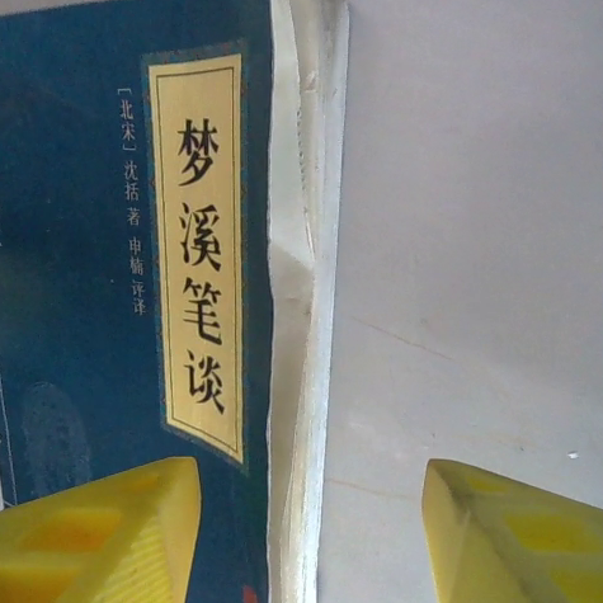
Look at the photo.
Measured at the fingertips, my distance to the blue cover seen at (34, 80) is 130 millimetres.
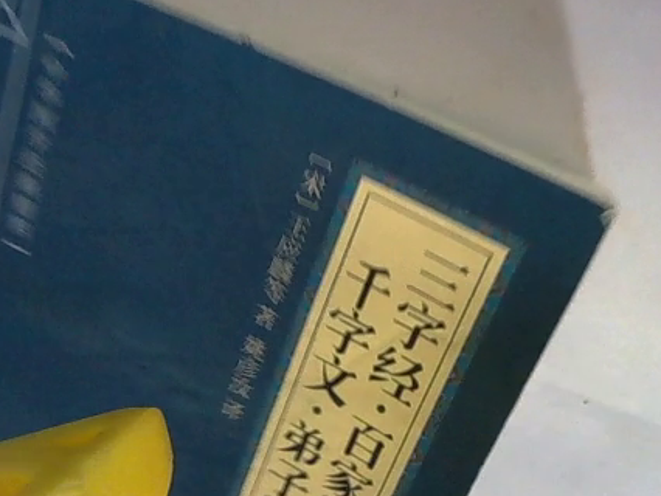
Measured at the fingertips, my distance to the blue cover seen at (145, 154) is 81 millimetres.
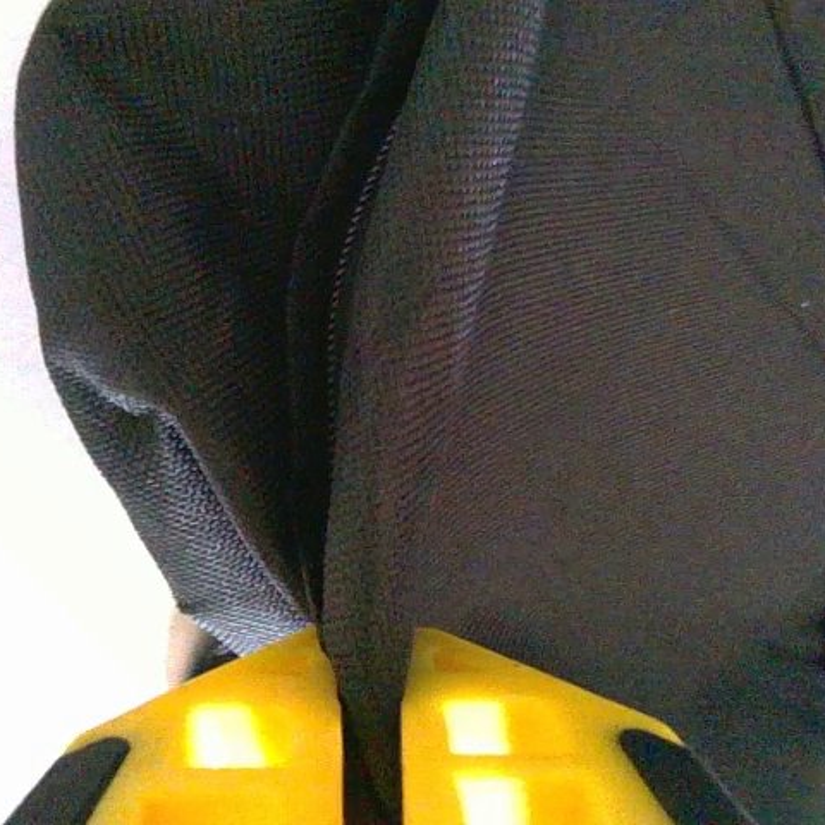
Measured at the fingertips, my distance to the zipper seen at (348, 258) is 56 millimetres.
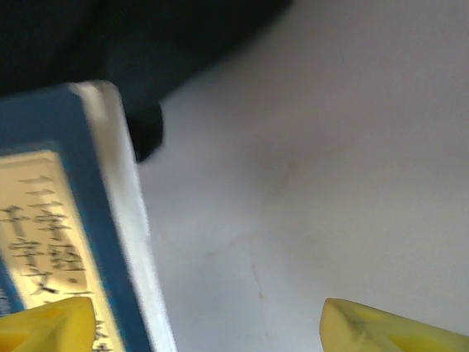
Measured at the fingertips, my distance to the blue cover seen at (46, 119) is 70 millimetres.
